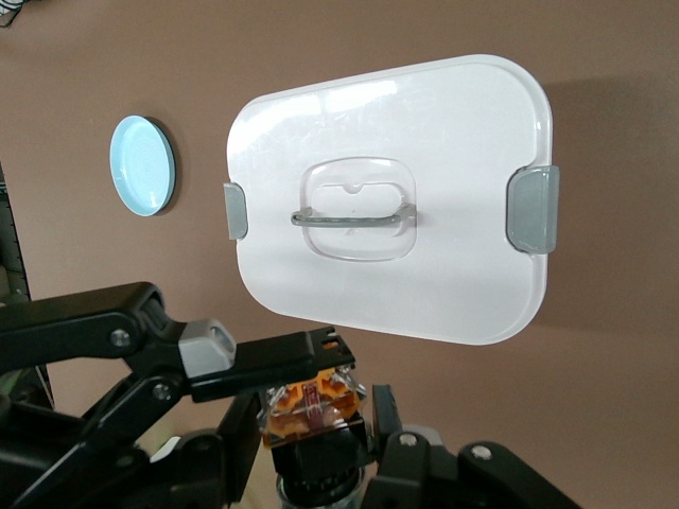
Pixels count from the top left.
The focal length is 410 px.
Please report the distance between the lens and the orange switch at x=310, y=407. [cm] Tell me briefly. The depth of the orange switch at x=310, y=407 is 13.0cm.
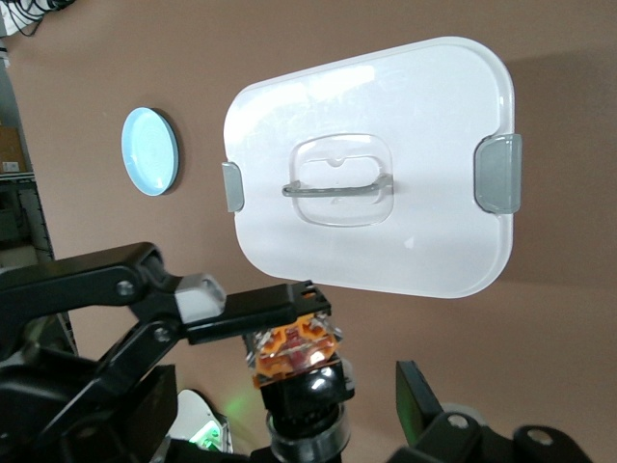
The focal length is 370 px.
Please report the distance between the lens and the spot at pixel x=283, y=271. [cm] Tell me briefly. The depth of the spot at pixel x=283, y=271 is 45.5cm.
